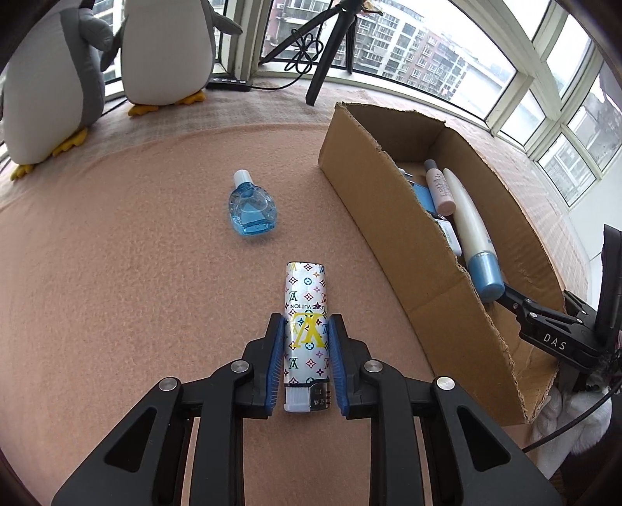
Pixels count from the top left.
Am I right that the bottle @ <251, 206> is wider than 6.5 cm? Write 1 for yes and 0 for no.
0
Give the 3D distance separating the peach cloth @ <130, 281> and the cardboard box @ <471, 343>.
Roughly 19.7 cm.
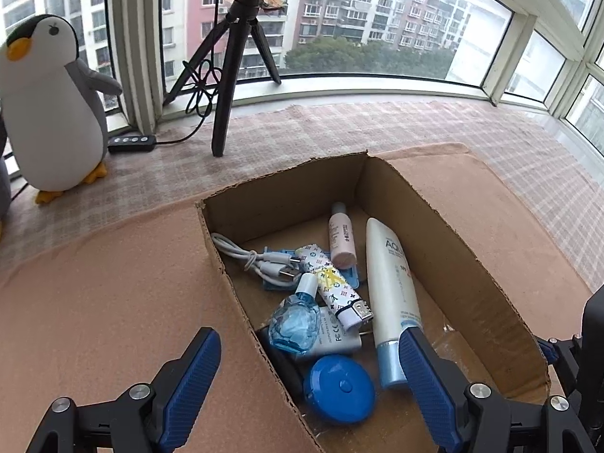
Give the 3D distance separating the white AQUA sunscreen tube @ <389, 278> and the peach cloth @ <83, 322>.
Roughly 24.6 cm.
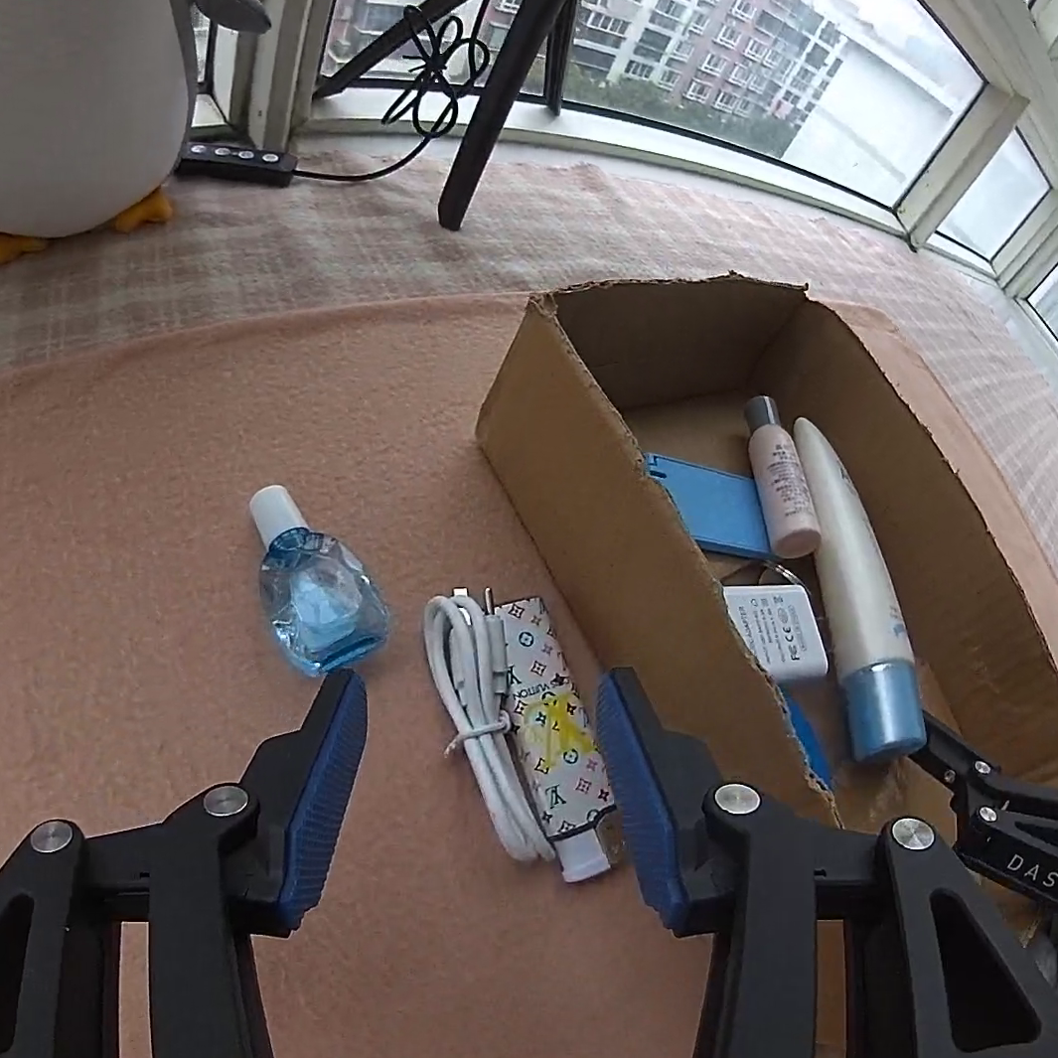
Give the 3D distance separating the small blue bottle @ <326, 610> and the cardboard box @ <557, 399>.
Roughly 8.1 cm.
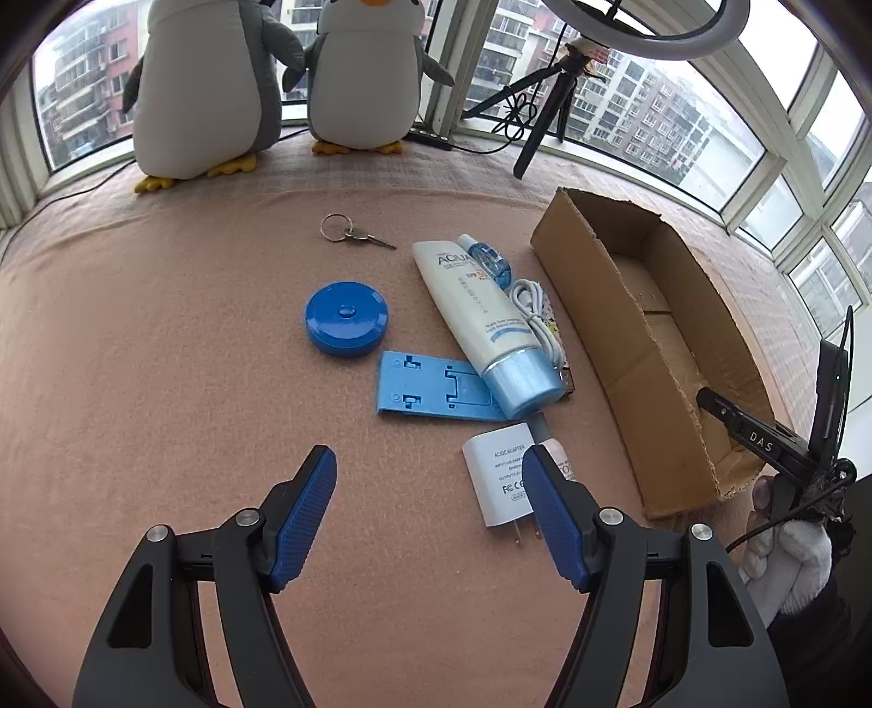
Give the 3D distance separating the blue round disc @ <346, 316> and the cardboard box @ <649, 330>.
Roughly 17.6 cm.
